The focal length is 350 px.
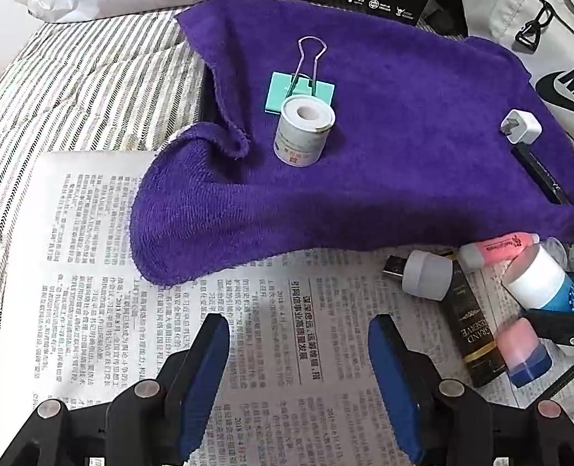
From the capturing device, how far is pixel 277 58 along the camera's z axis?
0.248 meters

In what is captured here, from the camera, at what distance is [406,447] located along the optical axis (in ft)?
0.221

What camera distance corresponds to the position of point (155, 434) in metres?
0.064

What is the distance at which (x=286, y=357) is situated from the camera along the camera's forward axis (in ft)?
0.480

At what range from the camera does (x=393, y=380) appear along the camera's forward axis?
86 mm

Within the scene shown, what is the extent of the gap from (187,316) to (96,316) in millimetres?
44

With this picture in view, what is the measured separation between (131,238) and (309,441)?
11.7 centimetres

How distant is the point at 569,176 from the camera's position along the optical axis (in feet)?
0.792

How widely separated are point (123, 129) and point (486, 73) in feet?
1.149

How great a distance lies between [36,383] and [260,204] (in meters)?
0.132

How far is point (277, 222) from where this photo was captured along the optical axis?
152 millimetres

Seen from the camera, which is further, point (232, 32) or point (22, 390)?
point (232, 32)

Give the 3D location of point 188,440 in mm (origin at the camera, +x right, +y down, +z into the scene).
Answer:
(-23, 48, 68)

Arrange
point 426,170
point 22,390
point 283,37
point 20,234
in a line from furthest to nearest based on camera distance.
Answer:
point 283,37 > point 426,170 > point 20,234 > point 22,390

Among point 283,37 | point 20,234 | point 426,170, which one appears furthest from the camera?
point 283,37

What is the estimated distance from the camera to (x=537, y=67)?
28.7cm

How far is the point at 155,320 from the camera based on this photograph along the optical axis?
143 mm

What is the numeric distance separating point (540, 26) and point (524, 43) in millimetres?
31

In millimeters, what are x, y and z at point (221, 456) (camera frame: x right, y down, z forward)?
(-27, 91, 117)

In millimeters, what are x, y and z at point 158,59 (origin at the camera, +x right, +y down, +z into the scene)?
(-103, -137, 235)

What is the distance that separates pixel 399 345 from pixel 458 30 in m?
0.466

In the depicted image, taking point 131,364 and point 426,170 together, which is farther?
point 426,170
